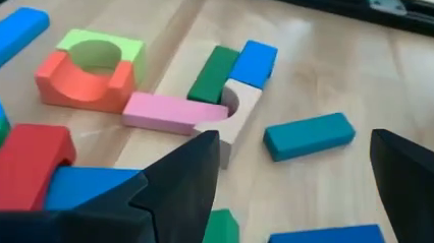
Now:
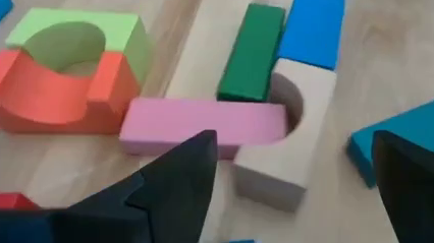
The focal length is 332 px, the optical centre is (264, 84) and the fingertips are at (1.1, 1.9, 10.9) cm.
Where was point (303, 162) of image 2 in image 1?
[232, 132]
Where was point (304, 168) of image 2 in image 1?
[232, 135]
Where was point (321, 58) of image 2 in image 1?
[254, 81]
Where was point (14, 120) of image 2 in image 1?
[56, 95]
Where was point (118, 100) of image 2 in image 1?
[126, 90]
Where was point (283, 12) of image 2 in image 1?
[237, 53]
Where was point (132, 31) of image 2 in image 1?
[139, 51]
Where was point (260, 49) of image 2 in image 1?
[218, 73]
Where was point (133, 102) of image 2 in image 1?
[133, 94]
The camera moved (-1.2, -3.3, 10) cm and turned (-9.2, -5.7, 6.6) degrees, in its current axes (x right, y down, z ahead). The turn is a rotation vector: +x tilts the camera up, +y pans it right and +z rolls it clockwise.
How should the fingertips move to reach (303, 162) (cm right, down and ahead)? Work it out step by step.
Match in image 1: (232, 132)
Lens distortion: small
Corrected for the turn = (232, 132) rotated by (9.2, 5.7, -6.6) degrees = (268, 80)
Disparity in y = 80 - 162 = -82 px
Pixels from centre = 80 - 84 = -4 px
Depth = (focal length × move down - pixels from centre × move ahead) / disparity = (332 × (-3.3) - (-4) × 10) / (-82) = (-1095.6 - (-40)) / (-82) = -1055.6 / (-82) = 12.9 cm
Right of the camera = (x - centre x) × depth / focal length = (303 - 264) × 12.9 / 332 = 1.5 cm
Down from the camera = (y - centre y) × depth / focal length = (162 - 84) × 12.9 / 332 = 3.0 cm
From the fingertips = (right, down, depth) - fingertips = (1.5, 3.0, 12.9) - (1.1, 1.9, 10.9) = (0.4, 1.1, 2.0) cm
Between the fingers? no
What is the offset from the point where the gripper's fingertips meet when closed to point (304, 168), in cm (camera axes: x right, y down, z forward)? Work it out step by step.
Match in image 1: (232, 135)
Lens distortion: small
Corrected for the turn = (232, 135) rotated by (9.2, 5.7, -6.6) degrees = (268, 83)
Disparity in y = 83 - 168 = -85 px
Pixels from centre = 83 - 84 = -1 px
Depth = (focal length × move down - pixels from centre × move ahead) / disparity = (332 × (-3.3) - (-1) × 10) / (-85) = (-1095.6 - (-10)) / (-85) = -1085.6 / (-85) = 12.8 cm
Right of the camera = (x - centre x) × depth / focal length = (304 - 264) × 12.8 / 332 = 1.5 cm
Down from the camera = (y - centre y) × depth / focal length = (168 - 84) × 12.8 / 332 = 3.2 cm
From the fingertips = (right, down, depth) - fingertips = (1.5, 3.2, 12.8) - (1.1, 1.9, 10.9) = (0.4, 1.3, 1.9) cm
Between the fingers? no
